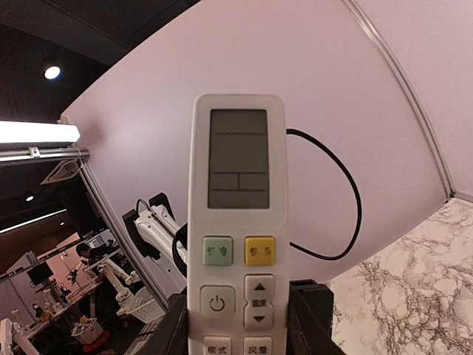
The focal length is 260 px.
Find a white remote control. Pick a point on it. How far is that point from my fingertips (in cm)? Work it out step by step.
Where the fingertips would meet: pixel (236, 303), depth ~ 9.4 cm
White remote control: pixel (239, 240), depth ~ 8.3 cm
Ahead = object depth - fingertip depth = 8.3 - 9.4 = -1.1 cm
Right of the fingertips ~ 0.1 cm
Down from the fingertips ~ -3.0 cm
Distance = sqrt(ahead**2 + right**2 + down**2) = sqrt((-1.1)**2 + 0.1**2 + (-3.0)**2) = 3.2 cm
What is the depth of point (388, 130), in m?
0.65
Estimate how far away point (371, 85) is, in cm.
63.9
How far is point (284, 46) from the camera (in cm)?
66.2
